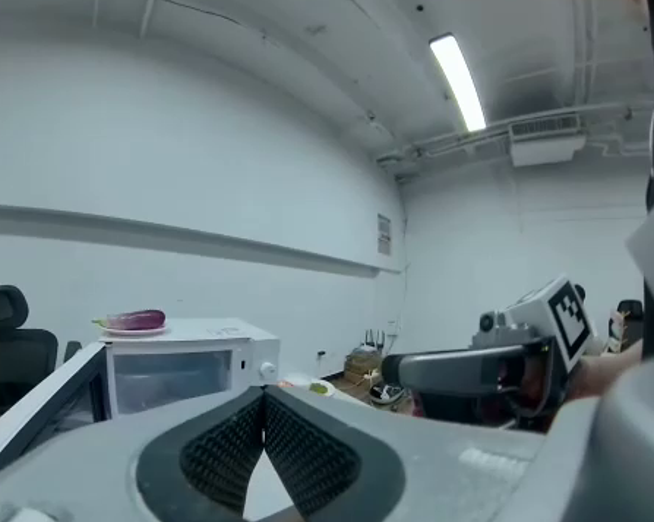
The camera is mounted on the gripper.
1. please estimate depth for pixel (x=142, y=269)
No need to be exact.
approx. 112 cm
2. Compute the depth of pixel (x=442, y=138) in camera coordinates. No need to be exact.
approx. 271 cm
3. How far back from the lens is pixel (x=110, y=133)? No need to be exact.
approx. 87 cm
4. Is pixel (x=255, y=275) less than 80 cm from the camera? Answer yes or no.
no
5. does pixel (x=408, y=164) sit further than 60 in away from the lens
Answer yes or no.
yes
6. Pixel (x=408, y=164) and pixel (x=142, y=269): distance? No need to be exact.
approx. 372 cm
